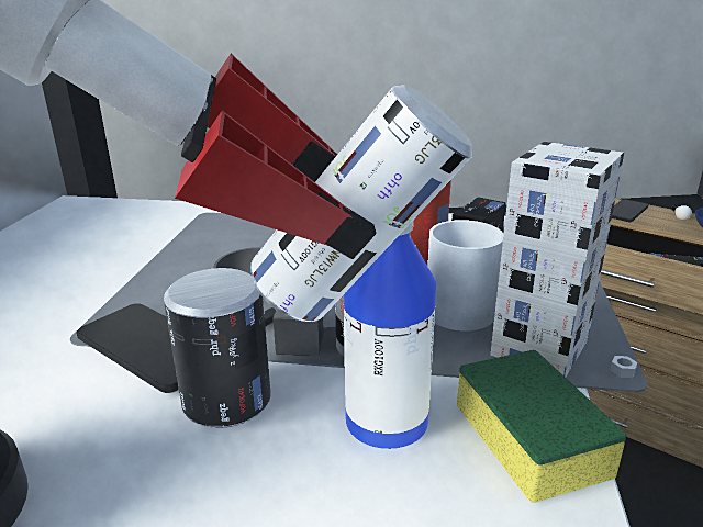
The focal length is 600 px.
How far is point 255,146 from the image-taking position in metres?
0.27

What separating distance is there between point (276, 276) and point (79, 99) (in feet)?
4.73

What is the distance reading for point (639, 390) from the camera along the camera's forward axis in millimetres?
511

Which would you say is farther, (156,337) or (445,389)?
(156,337)

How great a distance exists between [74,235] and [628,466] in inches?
57.76

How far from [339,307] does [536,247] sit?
17.6cm

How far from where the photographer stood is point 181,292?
17.73 inches

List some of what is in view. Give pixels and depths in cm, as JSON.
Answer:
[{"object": "mug", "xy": [465, 272], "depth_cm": 56.9}, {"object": "box", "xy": [554, 250], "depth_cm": 48.4}, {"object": "nut", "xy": [623, 367], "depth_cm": 52.3}, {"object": "sponge", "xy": [539, 425], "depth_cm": 41.5}]

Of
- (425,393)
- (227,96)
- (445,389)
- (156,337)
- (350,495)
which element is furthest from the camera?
(156,337)

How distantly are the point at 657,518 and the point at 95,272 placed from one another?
1.40 m

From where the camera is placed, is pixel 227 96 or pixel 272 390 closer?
pixel 227 96

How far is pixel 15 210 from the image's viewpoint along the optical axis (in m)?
0.88

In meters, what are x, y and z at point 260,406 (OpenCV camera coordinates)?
(-0.074, 0.117, 0.485)

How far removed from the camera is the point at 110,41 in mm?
244

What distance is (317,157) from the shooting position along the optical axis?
33.4 centimetres

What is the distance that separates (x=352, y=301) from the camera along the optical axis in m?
0.41

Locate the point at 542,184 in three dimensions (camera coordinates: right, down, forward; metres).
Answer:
(0.150, -0.062, 0.469)

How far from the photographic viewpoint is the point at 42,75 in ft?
0.82
